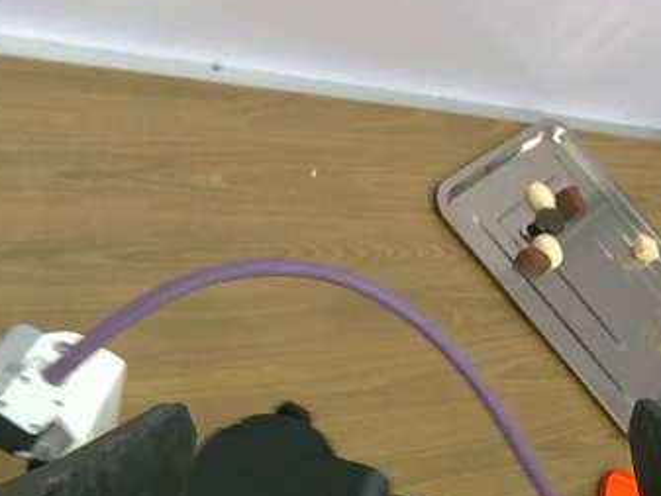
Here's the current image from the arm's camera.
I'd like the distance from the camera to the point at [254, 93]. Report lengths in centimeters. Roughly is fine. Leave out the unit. 77
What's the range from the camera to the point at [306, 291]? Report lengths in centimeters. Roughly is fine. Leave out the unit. 68
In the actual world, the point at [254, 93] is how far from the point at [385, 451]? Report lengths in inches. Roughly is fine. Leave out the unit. 15
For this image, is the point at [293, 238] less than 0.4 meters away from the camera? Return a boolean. false
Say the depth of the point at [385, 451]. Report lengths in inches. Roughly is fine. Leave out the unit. 25
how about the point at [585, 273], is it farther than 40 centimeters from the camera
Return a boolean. true
